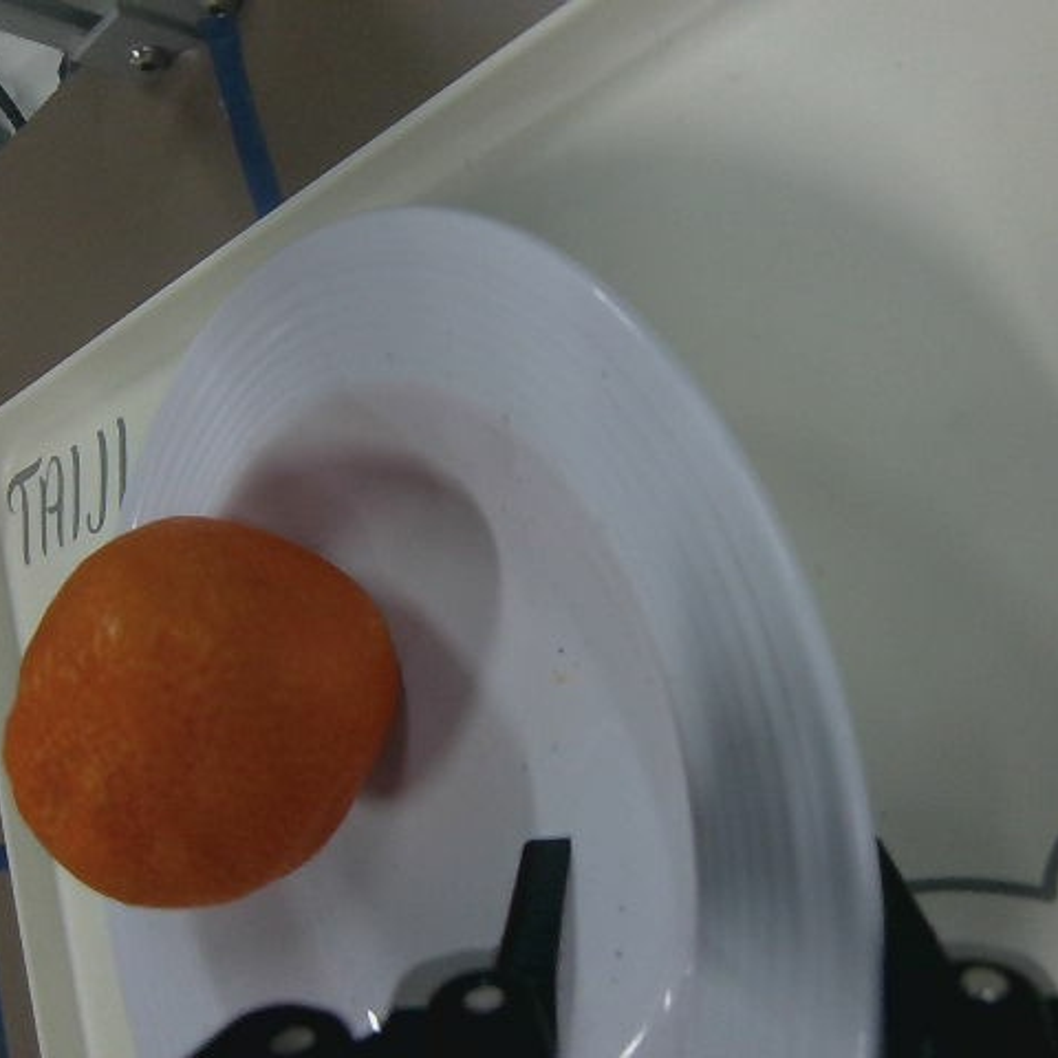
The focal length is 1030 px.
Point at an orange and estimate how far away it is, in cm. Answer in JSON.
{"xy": [206, 710], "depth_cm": 18.4}
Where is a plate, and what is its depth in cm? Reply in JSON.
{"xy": [422, 397], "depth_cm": 18.8}
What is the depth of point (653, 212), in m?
0.194
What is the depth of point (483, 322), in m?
0.170
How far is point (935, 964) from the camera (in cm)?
11.7
